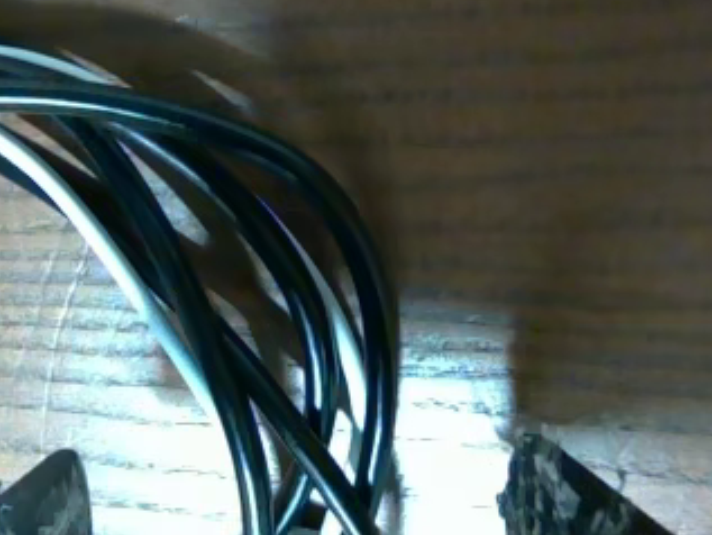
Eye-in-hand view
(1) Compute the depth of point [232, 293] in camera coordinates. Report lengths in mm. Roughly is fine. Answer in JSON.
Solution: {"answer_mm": 105}
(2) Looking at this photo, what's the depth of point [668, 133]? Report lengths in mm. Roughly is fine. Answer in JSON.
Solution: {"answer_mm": 91}
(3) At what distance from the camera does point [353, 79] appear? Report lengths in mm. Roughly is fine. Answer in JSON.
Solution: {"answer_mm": 94}
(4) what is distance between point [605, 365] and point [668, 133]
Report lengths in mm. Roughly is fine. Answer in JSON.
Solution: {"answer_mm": 31}
